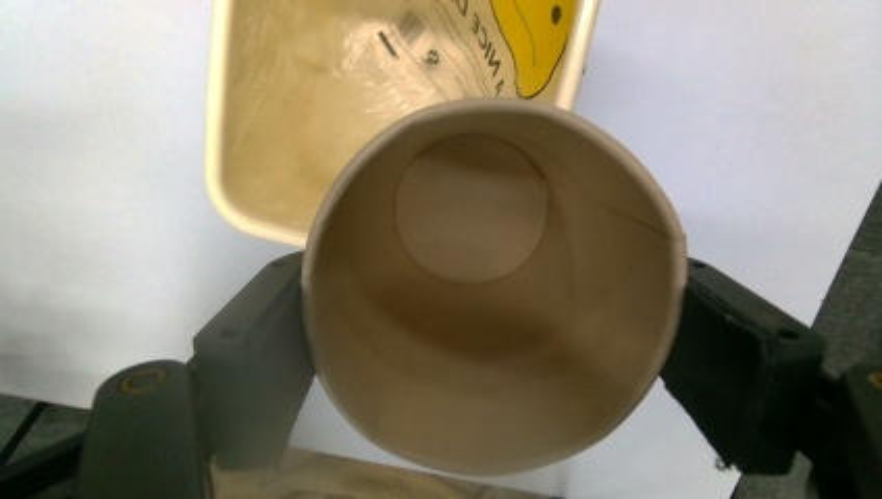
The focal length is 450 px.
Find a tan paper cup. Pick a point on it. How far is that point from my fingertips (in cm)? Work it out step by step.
Where the fingertips would meet: at (476, 275), depth ≈ 11.2 cm
Tan paper cup: at (489, 281), depth ≈ 16.3 cm
Forward = object depth - fingertip depth = 16.3 - 11.2 = 5.1 cm
Right of the fingertips ≈ 0.9 cm
Down from the fingertips ≈ 0.5 cm
Total distance = √(forward² + right² + down²) = √(5.1² + 0.9² + 0.5²) = 5.2 cm
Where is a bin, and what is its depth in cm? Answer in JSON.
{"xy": [223, 125], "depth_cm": 19.5}
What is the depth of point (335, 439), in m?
0.417
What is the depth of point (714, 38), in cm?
31.6
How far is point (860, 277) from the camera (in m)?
1.060
